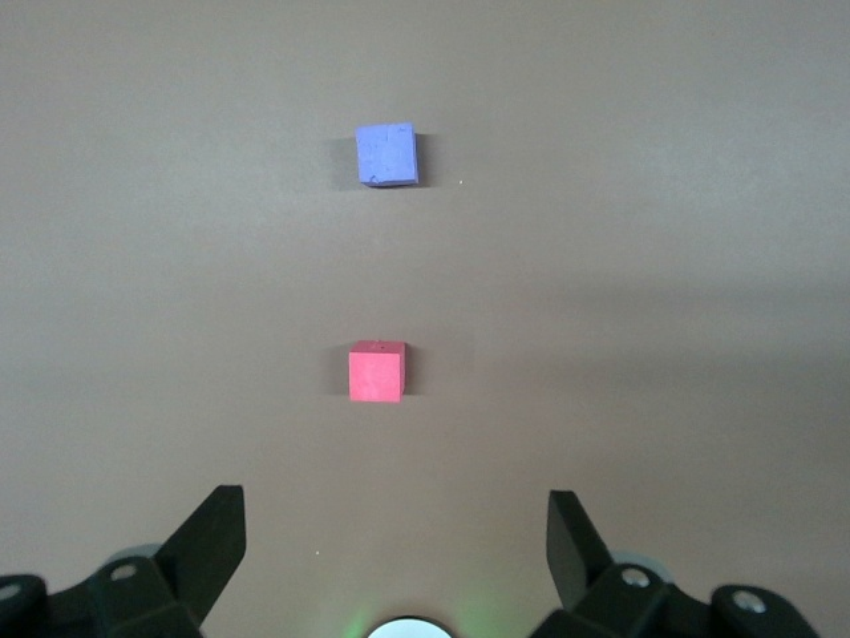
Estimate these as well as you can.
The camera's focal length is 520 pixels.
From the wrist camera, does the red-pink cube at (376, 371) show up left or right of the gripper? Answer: left
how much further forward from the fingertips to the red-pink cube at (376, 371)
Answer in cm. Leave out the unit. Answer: 43.3
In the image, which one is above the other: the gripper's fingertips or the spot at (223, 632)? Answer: the gripper's fingertips
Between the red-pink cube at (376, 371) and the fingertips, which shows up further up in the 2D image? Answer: the red-pink cube at (376, 371)
